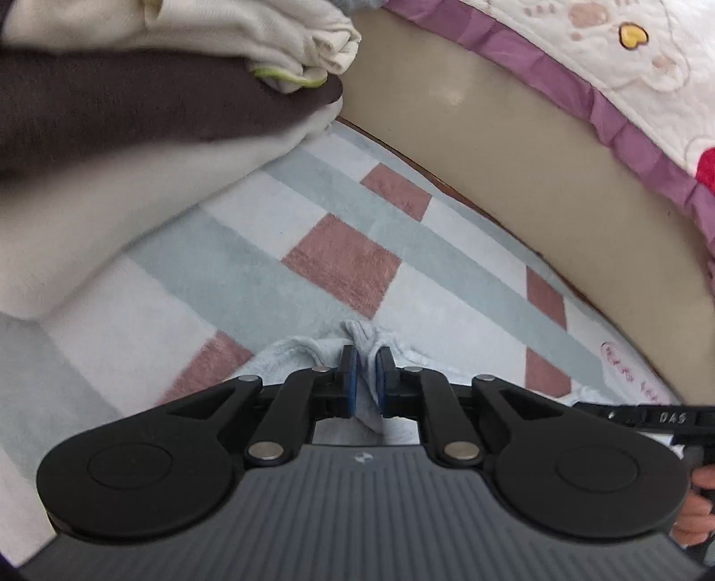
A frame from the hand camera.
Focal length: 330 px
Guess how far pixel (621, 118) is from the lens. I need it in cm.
Its depth is about 24.5 cm.

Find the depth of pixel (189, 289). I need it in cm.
Maybe 17.4 cm.

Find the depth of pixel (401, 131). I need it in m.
0.373 m, roughly.

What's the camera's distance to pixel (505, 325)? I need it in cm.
Estimated at 26.9 cm.

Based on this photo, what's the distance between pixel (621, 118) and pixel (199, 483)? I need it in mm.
Straight line: 421 mm.

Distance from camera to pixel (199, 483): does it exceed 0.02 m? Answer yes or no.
Yes

